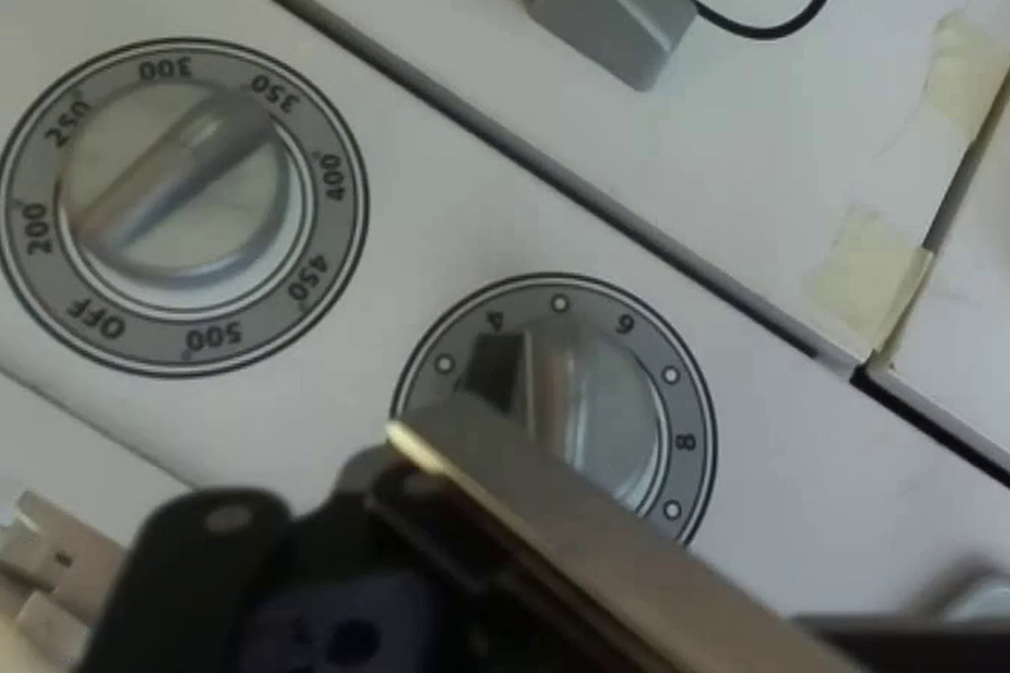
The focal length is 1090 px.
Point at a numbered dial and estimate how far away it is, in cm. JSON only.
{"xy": [182, 169], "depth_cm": 16.6}
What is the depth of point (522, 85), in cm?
19.8
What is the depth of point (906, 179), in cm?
21.6
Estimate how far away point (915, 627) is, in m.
0.10
